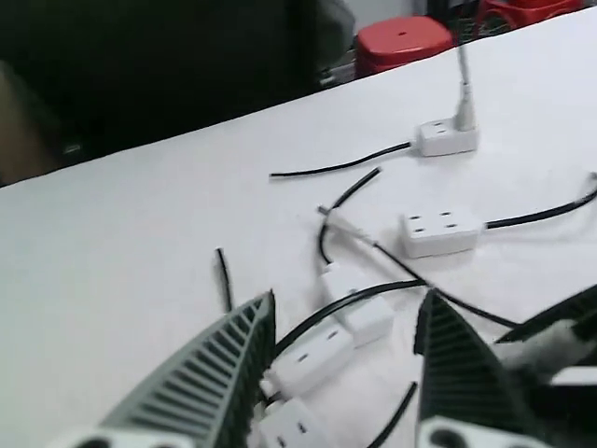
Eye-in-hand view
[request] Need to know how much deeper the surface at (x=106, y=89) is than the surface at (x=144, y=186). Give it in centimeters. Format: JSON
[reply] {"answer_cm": 15.8}
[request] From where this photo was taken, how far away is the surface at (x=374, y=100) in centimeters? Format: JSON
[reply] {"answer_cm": 37.0}
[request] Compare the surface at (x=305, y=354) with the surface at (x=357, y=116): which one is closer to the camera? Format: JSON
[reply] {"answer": "surface at (x=305, y=354)"}
